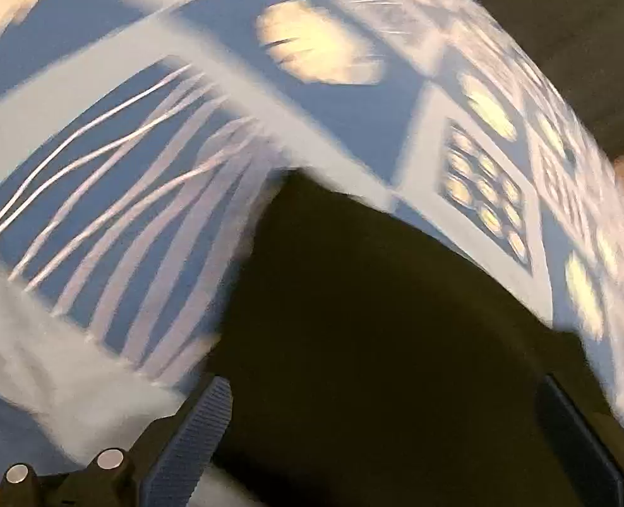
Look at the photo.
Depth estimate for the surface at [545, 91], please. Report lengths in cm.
About 102.9 centimetres

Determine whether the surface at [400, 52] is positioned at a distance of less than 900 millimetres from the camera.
Yes

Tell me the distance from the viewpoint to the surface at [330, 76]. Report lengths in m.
About 0.314 metres

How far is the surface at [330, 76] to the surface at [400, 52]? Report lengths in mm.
About 175 millimetres

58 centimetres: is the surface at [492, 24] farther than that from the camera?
Yes

